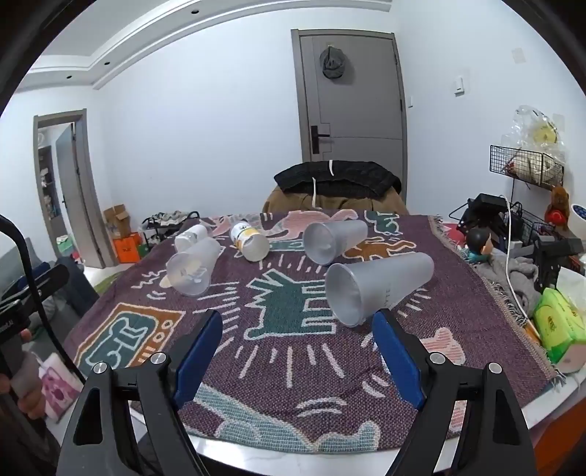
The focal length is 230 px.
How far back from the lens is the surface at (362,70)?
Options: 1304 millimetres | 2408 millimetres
1304 millimetres
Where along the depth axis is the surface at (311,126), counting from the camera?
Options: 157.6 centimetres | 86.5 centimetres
157.6 centimetres
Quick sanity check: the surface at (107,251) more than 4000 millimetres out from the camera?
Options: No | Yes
No
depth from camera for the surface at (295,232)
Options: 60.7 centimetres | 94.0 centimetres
60.7 centimetres
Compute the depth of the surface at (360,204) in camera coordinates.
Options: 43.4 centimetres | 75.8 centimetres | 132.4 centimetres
75.8 centimetres
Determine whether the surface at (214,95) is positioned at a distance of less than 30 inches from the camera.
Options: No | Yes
No
